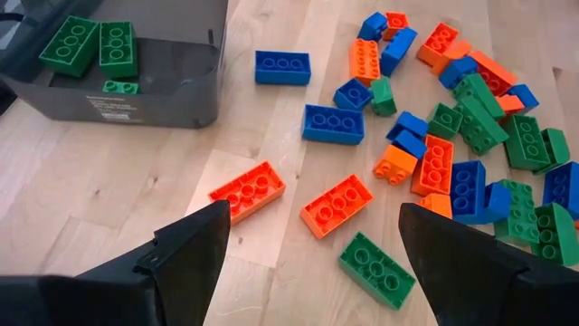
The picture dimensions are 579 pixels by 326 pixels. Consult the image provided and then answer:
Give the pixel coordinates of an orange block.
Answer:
(247, 190)

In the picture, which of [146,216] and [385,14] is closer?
[146,216]

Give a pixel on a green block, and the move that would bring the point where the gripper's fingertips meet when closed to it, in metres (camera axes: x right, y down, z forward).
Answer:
(377, 269), offset (0.067, 0.073, 0.152)

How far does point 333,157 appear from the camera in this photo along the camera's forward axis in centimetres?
32.1

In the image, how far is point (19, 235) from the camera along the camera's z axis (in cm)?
24.8

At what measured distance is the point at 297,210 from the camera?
0.290 m

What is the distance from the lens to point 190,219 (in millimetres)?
84

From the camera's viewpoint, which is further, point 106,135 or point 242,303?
point 106,135

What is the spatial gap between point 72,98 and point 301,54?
237mm

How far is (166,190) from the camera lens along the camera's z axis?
282mm

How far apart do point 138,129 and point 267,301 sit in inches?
8.48

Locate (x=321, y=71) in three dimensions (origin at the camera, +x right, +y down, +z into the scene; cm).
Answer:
(3.8, -12.0, 37.4)

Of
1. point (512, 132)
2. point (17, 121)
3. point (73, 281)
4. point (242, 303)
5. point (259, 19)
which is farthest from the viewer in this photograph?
point (259, 19)

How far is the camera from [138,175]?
28.5 cm

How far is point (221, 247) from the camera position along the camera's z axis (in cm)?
9.2

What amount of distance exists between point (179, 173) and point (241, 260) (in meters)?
0.105

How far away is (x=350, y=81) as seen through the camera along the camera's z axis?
0.338m

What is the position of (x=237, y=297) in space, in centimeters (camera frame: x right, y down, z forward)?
(-4.6, 11.2, 24.9)

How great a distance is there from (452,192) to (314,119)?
0.163 meters
